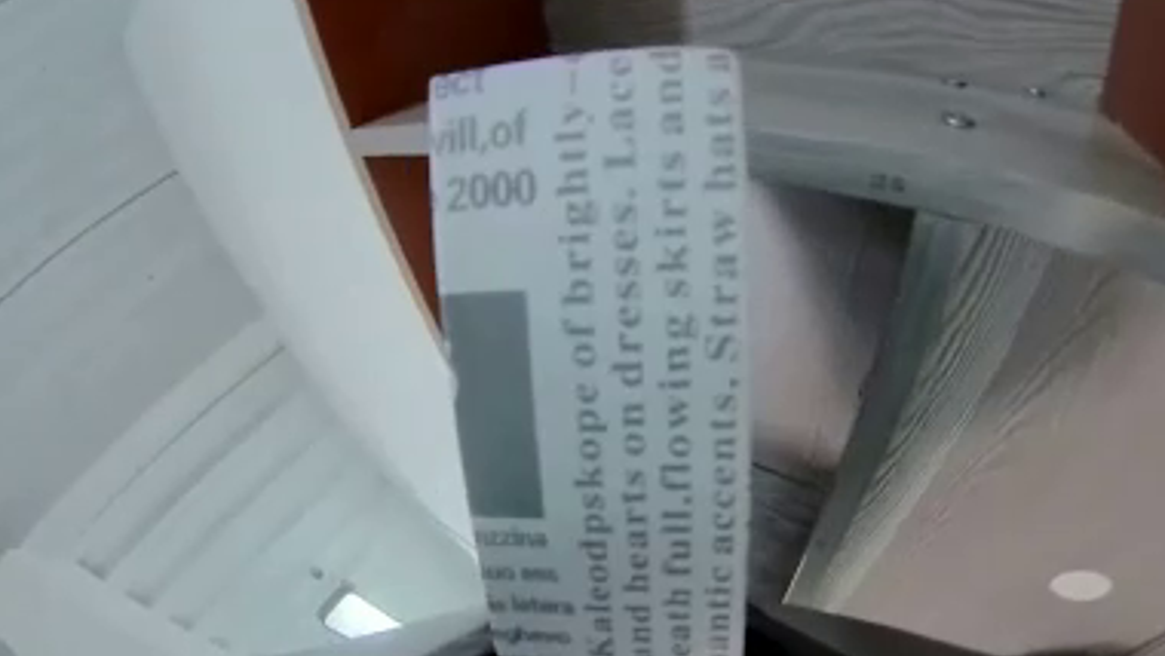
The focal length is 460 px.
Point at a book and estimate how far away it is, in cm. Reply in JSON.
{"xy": [587, 381], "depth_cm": 6.2}
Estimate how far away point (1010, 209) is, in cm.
7.2
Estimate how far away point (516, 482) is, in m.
0.066
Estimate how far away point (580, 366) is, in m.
0.061
